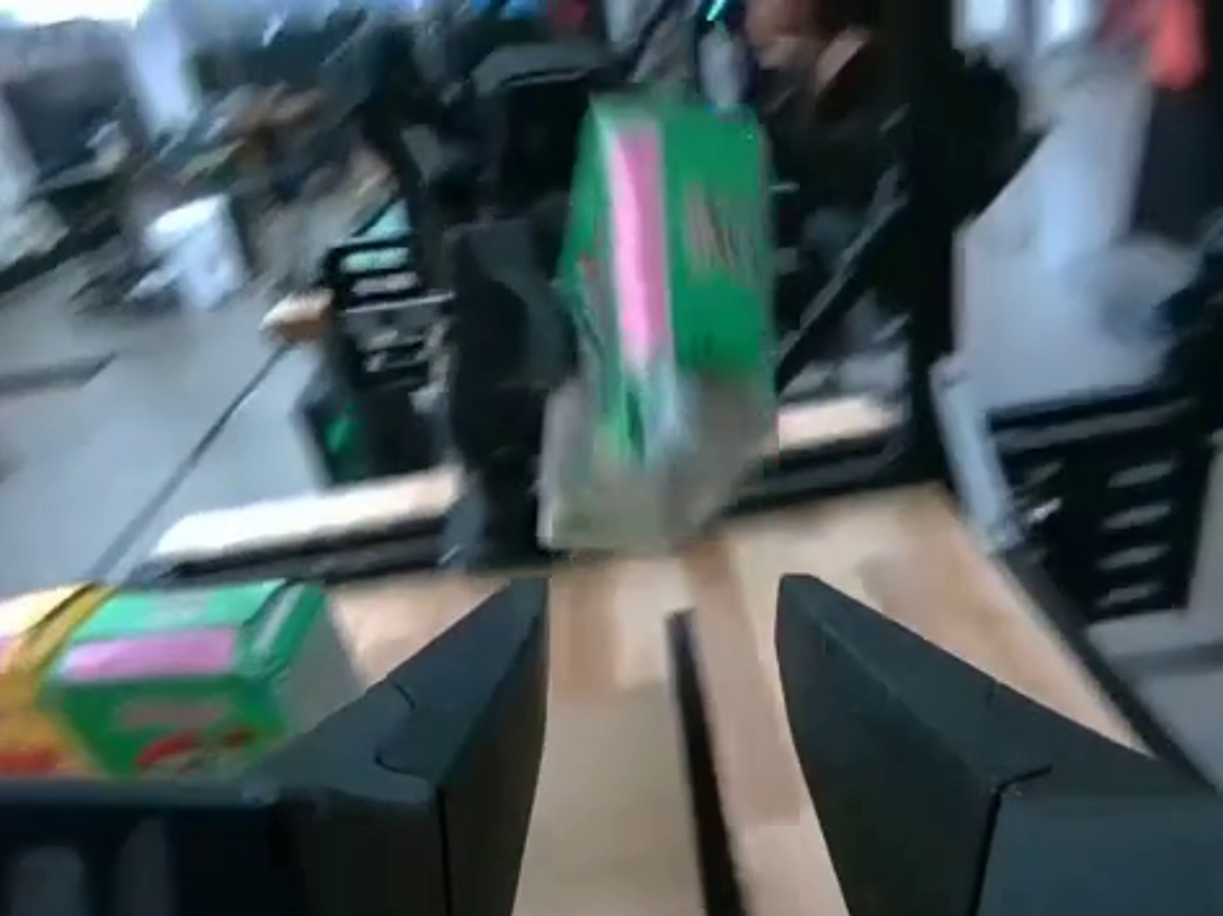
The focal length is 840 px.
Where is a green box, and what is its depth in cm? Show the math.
Location: (199, 672)
Edges: (44, 694), (353, 668)
Apparent span = sqrt((353 - 44)^2 + (694 - 668)^2) = 310 px
Actual span: about 8.5 cm
Distance = focal length * actual span / apparent span = 840 * 8.5 / 310 = 23.0 cm
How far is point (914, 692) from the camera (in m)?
0.073
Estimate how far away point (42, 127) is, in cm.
495.0
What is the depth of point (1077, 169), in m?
3.451
